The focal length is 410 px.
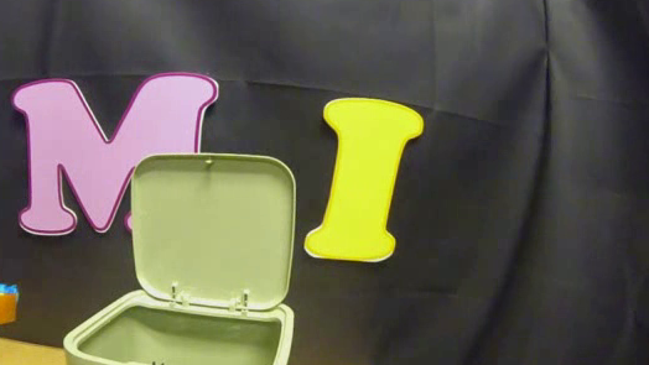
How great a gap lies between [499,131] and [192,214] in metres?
0.556

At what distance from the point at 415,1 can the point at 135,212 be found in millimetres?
597

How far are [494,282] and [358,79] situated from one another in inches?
20.02

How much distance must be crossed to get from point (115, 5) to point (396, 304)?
781mm

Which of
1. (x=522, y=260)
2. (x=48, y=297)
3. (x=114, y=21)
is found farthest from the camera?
(x=522, y=260)

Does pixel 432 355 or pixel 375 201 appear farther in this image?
pixel 432 355

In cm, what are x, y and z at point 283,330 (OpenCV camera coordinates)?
(-3.7, 16.6, 36.5)

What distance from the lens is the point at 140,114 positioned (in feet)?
1.842

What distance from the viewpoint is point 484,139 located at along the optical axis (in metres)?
0.670

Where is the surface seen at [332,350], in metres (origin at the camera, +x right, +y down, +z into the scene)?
(0.030, 0.370, 0.714)

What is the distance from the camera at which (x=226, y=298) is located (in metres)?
0.440

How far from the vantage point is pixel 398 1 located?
614mm

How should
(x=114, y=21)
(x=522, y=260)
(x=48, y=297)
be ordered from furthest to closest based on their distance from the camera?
(x=522, y=260), (x=48, y=297), (x=114, y=21)

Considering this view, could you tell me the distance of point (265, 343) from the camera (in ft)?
1.448

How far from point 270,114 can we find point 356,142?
0.141 meters

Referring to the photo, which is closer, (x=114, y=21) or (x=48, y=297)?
(x=114, y=21)

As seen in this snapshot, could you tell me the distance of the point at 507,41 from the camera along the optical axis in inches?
25.90

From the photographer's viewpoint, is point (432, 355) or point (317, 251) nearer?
point (317, 251)

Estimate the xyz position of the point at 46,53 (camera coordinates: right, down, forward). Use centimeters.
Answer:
(-44.0, -27.3, 51.3)

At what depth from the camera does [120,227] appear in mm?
586

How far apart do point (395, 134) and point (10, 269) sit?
75.6 cm

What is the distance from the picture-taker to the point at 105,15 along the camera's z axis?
1.735 ft

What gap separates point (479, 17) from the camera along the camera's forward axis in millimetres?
644
